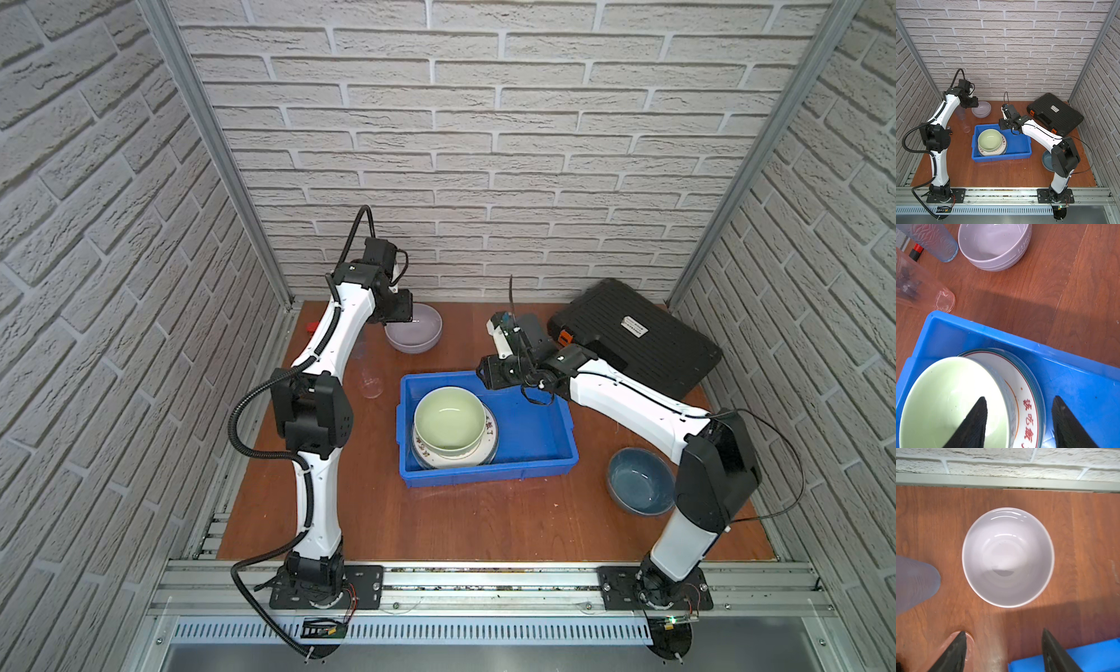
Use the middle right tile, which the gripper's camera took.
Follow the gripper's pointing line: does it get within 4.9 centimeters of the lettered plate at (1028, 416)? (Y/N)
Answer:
N.
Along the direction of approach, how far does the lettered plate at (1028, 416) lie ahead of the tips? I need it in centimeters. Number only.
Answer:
6.2
